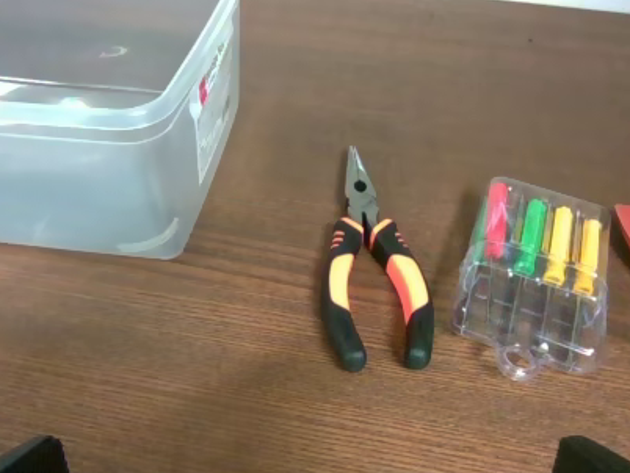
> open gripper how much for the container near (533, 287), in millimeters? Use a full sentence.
The estimated width of the container near (533, 287) is 73 millimeters.
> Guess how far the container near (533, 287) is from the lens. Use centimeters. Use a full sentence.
In camera coordinates, the container near (533, 287) has a depth of 26.3 centimeters.
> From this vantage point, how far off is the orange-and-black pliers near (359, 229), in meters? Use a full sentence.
The orange-and-black pliers near (359, 229) is at a depth of 0.283 meters.
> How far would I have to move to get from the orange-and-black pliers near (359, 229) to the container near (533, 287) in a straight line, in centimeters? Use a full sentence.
Taking depth into account, the orange-and-black pliers near (359, 229) and the container near (533, 287) are 9.6 centimeters apart.
